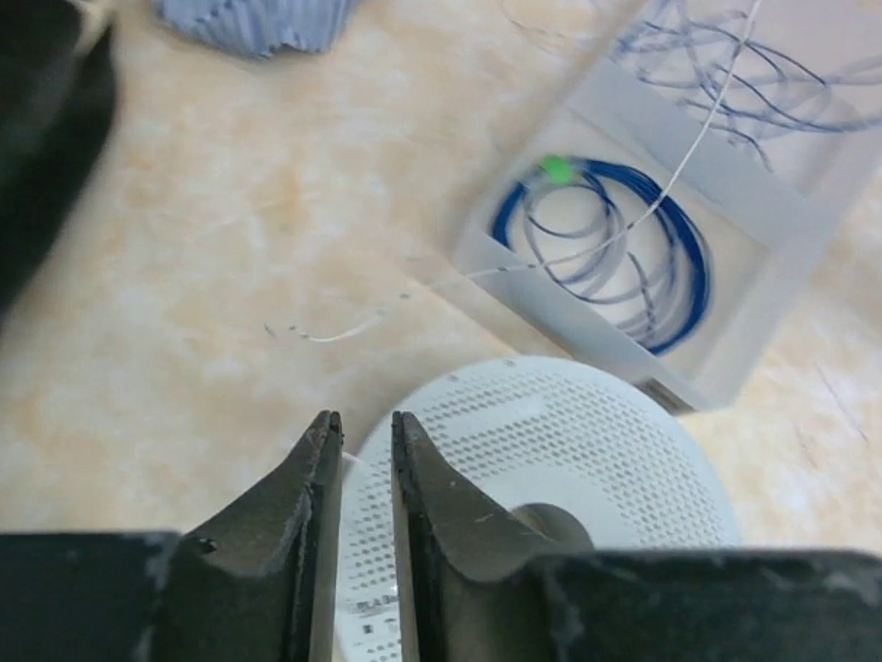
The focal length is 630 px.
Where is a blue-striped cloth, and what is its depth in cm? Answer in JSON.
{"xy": [246, 28], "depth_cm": 40.1}
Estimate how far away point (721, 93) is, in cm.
43.3
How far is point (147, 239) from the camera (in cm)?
38.6
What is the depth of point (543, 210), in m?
0.403
